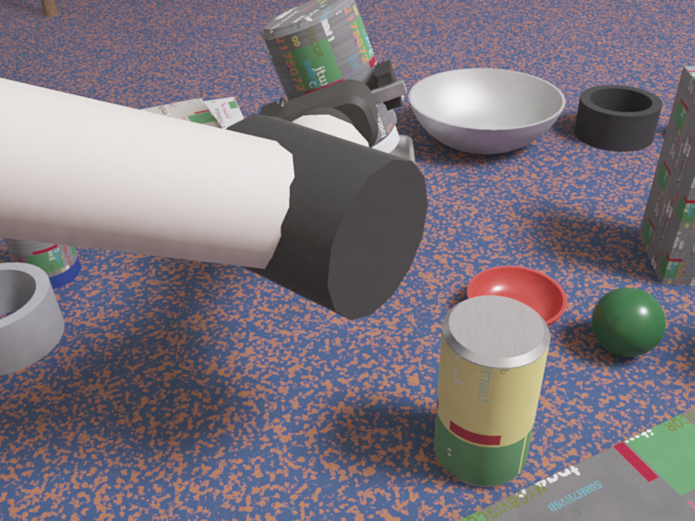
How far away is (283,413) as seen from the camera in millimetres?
530

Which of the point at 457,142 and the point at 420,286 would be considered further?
the point at 457,142

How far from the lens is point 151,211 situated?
328 millimetres

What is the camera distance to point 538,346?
1.336 feet

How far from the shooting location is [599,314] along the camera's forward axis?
552mm

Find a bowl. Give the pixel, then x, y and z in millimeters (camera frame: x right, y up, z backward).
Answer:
(486,108), at (191, 209, -940)

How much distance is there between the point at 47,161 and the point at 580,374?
431mm

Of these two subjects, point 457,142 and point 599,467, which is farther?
point 457,142

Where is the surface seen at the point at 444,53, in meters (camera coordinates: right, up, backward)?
(0.165, 0.353, -1.163)

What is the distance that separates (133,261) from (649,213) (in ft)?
1.713

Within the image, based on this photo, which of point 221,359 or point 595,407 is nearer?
point 595,407

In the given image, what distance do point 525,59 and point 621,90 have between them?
10.26 inches

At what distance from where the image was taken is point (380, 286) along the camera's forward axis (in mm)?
403

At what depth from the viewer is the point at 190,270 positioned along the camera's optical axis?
684 millimetres

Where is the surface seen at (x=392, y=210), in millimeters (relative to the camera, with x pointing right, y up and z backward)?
(25, 28, -383)

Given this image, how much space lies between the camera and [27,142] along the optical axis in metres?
0.296

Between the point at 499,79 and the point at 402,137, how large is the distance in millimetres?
178

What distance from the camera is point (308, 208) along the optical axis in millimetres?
356
